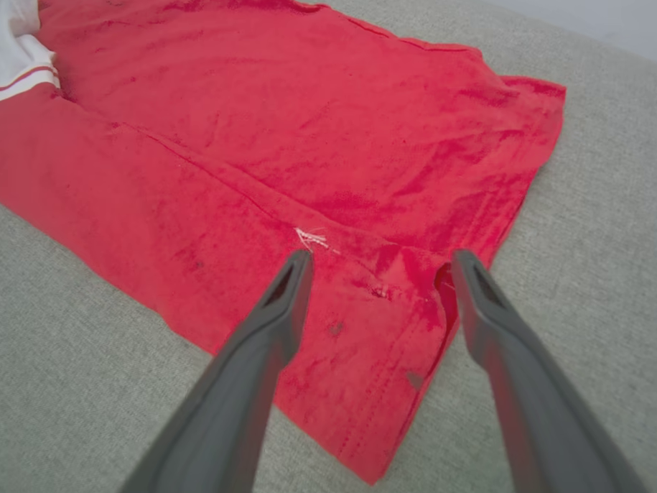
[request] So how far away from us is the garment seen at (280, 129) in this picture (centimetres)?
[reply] 22.0cm.
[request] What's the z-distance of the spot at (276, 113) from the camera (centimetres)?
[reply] 22.6cm.
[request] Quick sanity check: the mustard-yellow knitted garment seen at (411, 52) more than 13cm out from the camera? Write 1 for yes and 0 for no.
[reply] Not in view.
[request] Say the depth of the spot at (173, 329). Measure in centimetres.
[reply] 17.2cm.
